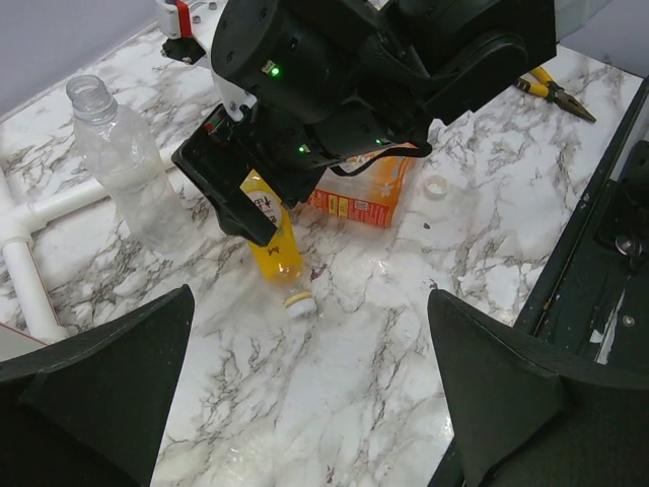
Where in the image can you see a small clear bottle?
[127,162]

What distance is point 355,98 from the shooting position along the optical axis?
218 millimetres

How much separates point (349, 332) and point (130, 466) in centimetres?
33.0

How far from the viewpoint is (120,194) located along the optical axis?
35.4cm

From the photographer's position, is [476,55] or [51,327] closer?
[476,55]

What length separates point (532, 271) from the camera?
462mm

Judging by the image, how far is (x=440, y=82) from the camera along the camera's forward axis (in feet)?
0.675

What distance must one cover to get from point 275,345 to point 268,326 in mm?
22

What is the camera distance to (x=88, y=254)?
0.459 m

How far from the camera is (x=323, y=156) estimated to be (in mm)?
275

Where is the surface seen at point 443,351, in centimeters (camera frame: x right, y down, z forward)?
(3.8, 3.4, 13.1)

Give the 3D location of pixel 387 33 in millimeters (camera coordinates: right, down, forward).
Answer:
(32, -116, 213)

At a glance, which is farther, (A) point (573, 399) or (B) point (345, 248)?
(B) point (345, 248)

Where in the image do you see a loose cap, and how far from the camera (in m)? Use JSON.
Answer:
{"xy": [436, 187], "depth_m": 0.514}

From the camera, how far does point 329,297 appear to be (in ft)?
1.447

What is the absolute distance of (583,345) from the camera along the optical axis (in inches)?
16.56

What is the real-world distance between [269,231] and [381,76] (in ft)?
0.522

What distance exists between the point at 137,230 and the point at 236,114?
199 mm

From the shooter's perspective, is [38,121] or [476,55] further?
[38,121]
